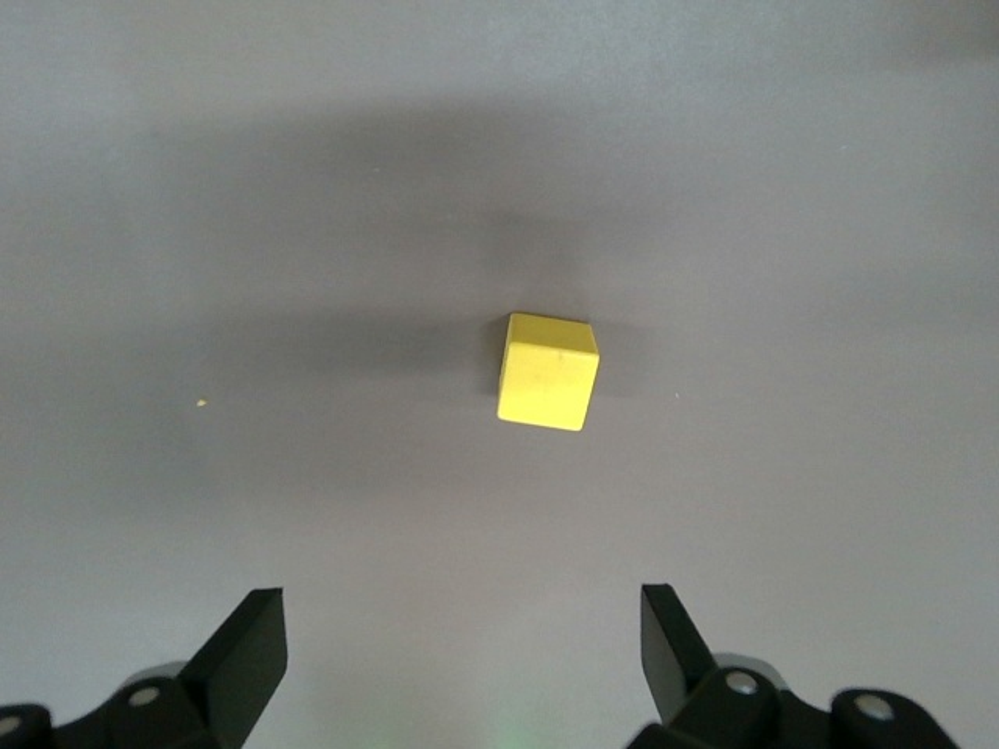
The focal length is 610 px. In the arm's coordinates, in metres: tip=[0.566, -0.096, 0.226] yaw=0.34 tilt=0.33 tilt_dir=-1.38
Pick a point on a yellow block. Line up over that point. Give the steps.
Yellow block: pixel (553, 358)
Where the gripper would land: (499, 315)
Offset right in the picture ≈ 0.032 m
Offset up in the picture ≈ -0.007 m
Picture right, in the arm's axes = (cos(yaw), sin(yaw)) = (cos(0.34), sin(0.34)) = (0.943, 0.333)
Picture up, in the arm's axes = (-sin(yaw), cos(yaw)) = (-0.333, 0.943)
Move = offset right × picture right + offset up × picture up = 0.032 × (0.943, 0.333) + (-0.007) × (-0.333, 0.943) = (0.033, 0.004) m
New position = tip + move = (0.566, -0.096) + (0.033, 0.004) = (0.599, -0.092) m
Length of the move = √(0.033² + 0.004²) = 0.033 m
Lined up to begin with (within 0.02 m)? 0.033 ≥ 0.02, so no
